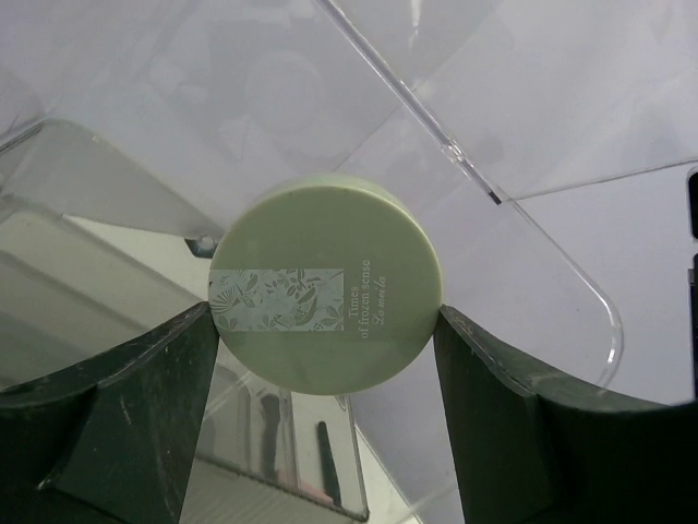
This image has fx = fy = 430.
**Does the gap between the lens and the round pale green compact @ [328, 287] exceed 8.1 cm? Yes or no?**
Yes

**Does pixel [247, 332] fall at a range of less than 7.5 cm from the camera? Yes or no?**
No

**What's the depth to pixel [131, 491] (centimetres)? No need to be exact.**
9 cm

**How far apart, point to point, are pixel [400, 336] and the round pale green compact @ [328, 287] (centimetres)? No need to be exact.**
3 cm

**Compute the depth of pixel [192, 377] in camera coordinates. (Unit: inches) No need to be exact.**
5 in

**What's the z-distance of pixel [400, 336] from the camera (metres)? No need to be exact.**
0.14 m

